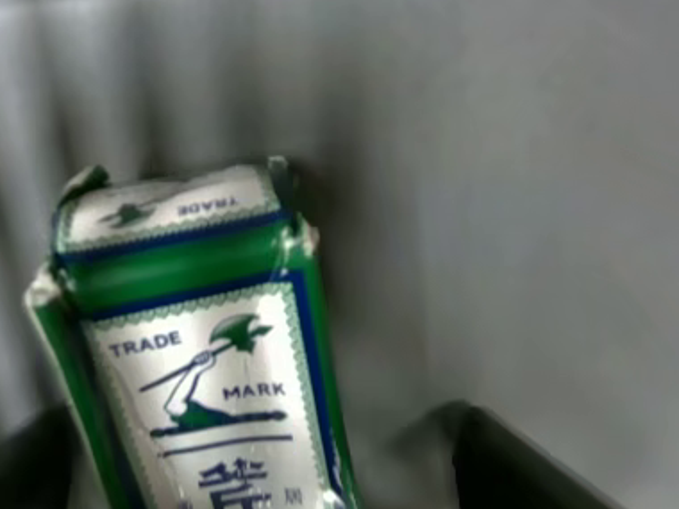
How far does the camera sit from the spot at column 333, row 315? About 9.3 centimetres.
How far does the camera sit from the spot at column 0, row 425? About 9.1 centimetres.
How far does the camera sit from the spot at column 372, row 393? About 10.0 centimetres.
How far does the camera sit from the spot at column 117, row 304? About 6.2 centimetres.
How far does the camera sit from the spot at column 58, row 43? About 7.3 centimetres.
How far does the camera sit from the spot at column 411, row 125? About 8.5 centimetres.
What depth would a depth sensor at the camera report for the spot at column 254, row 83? That's 7.9 centimetres.
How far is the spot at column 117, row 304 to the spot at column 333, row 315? ~3.9 centimetres
